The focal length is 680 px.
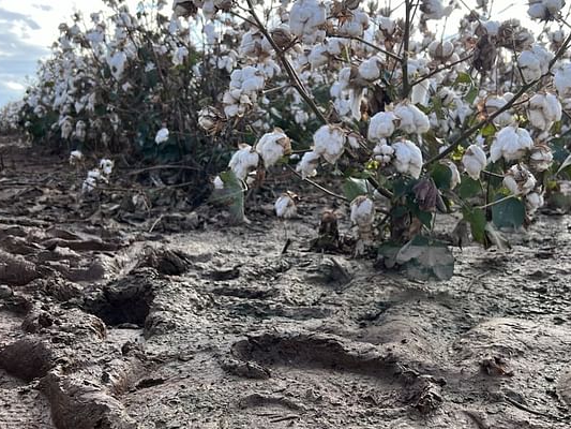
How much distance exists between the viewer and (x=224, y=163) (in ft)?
12.4

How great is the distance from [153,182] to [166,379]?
268 centimetres

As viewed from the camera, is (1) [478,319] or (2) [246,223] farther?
(2) [246,223]

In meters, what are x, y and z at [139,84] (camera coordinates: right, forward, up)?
(-0.99, 4.63, 0.89)

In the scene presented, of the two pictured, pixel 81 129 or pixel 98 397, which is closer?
pixel 98 397

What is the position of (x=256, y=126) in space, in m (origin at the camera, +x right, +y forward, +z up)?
(-0.18, 4.23, 0.55)

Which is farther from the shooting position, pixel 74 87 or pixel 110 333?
pixel 74 87

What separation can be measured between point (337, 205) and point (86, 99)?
2.41m

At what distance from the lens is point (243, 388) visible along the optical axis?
1393 millimetres

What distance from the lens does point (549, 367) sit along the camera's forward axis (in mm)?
1492

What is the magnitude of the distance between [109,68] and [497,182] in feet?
10.7

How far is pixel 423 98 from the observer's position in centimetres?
213

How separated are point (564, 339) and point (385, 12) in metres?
1.64

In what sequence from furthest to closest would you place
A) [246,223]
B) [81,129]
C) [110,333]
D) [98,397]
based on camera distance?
[81,129], [246,223], [110,333], [98,397]

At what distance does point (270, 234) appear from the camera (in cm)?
296

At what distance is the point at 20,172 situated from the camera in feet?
16.6

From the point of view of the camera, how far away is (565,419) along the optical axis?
128cm

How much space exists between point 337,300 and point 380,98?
2.04 feet

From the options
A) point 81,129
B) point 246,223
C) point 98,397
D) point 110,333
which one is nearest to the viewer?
point 98,397

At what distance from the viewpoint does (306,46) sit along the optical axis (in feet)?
7.47

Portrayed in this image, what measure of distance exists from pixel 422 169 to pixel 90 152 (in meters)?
3.68

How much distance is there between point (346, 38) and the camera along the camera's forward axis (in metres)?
1.89

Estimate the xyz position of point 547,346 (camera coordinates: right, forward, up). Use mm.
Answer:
(622, 1595, -314)
